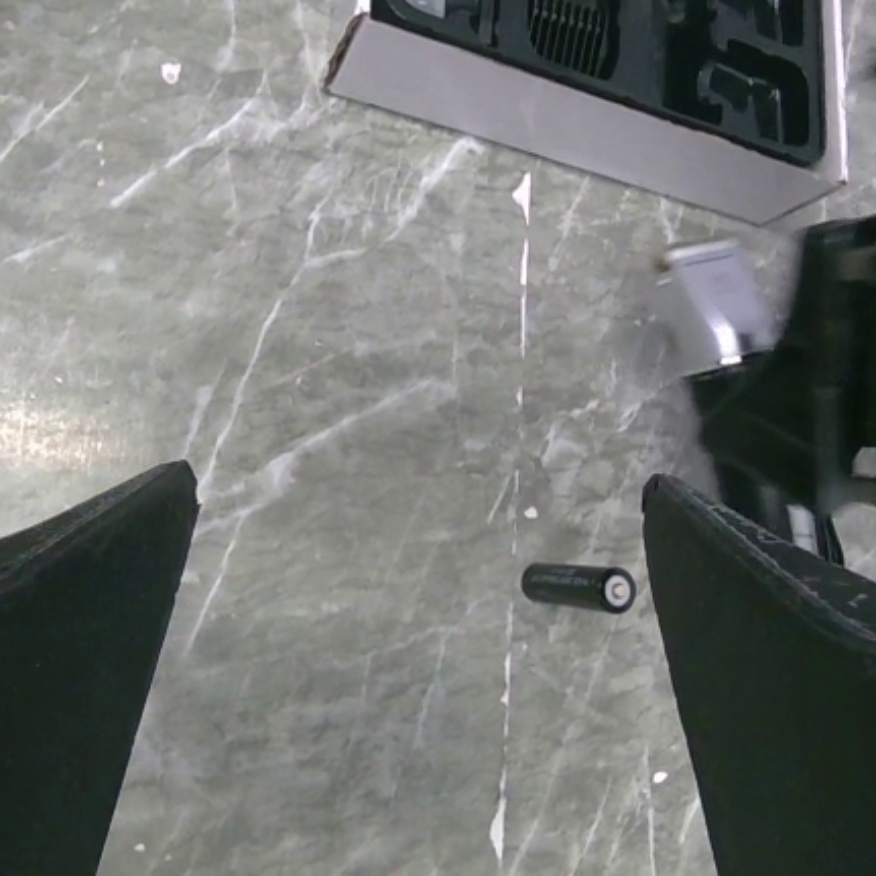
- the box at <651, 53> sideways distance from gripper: Right by 11 cm
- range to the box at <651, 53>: 41 cm
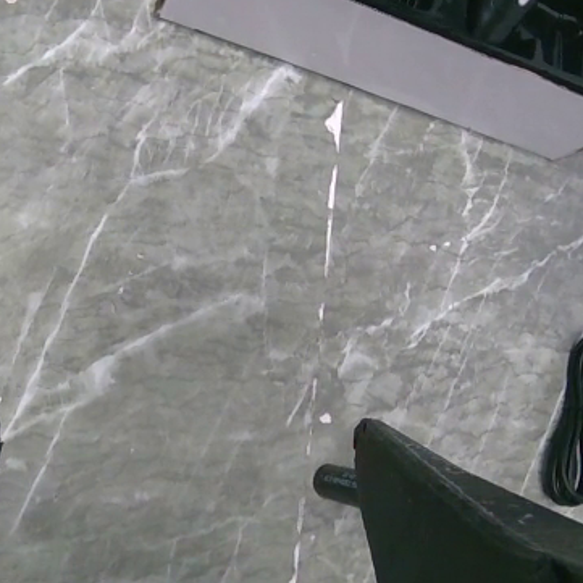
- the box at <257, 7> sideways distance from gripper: Right by 3 cm
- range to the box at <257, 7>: 30 cm
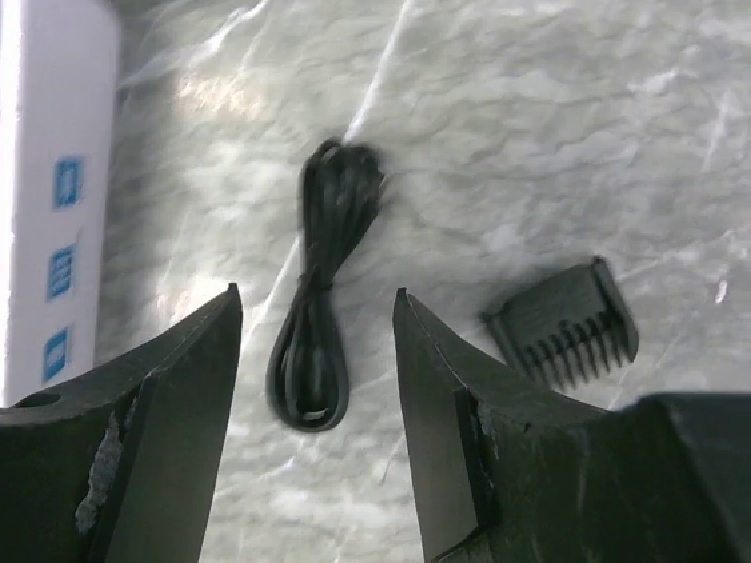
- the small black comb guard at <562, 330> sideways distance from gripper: Right by 9 cm
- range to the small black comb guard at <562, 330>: 19 cm
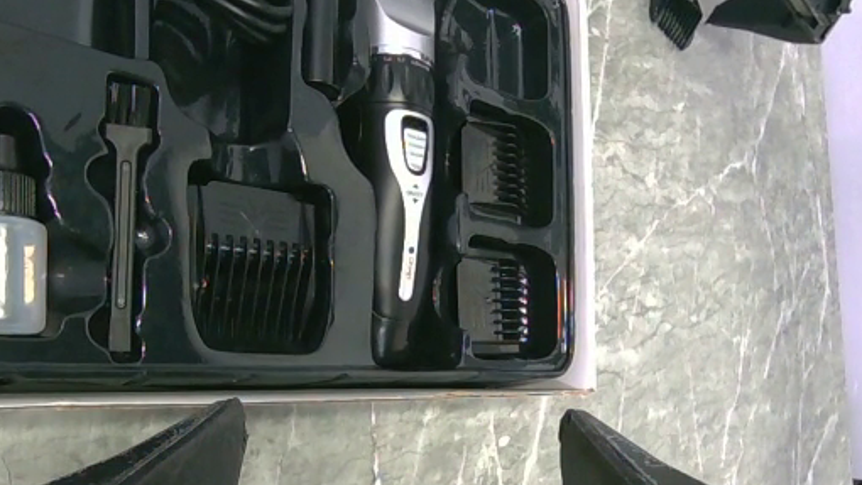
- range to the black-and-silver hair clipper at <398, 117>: 26 cm
